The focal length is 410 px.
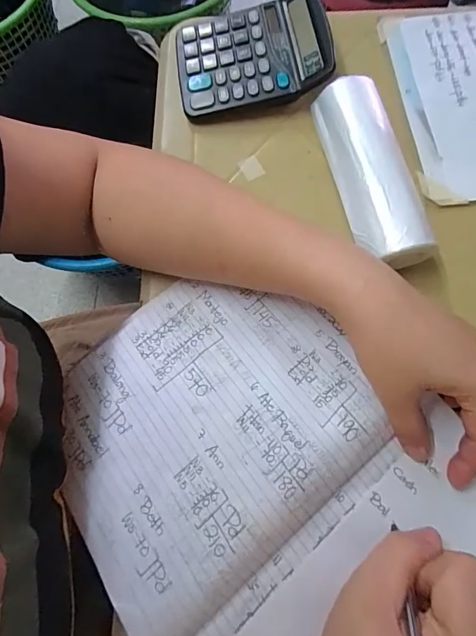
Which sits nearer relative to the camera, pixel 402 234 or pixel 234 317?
pixel 402 234

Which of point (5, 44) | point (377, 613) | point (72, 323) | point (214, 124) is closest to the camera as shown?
point (377, 613)

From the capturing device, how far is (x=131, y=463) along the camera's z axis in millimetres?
301

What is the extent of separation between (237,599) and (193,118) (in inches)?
14.70

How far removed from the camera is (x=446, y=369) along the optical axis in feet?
0.817

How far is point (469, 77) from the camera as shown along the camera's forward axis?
368 mm

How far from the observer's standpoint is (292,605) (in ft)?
0.936

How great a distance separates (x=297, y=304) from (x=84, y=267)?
53.2 centimetres

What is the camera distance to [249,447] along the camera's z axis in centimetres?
29.3

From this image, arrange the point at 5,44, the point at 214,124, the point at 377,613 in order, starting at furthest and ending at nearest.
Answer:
1. the point at 5,44
2. the point at 214,124
3. the point at 377,613

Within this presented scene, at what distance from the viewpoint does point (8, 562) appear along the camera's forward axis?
0.229 meters

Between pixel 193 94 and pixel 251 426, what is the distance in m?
0.298

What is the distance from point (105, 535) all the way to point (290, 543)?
0.397 ft

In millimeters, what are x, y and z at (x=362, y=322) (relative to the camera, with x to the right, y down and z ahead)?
(76, -1, 256)

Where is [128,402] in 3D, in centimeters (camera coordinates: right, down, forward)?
(-8.1, 5.7, 31.1)

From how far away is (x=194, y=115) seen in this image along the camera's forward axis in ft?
1.185

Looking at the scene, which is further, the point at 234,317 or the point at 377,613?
the point at 234,317

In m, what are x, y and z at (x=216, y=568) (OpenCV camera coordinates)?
(-0.014, 0.148, 0.276)

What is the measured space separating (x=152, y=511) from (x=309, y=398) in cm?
12.9

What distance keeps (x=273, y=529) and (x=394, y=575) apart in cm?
7.2

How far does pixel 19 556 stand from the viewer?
0.235 m

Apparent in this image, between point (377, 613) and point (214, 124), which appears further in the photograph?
point (214, 124)

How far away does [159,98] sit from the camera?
384mm
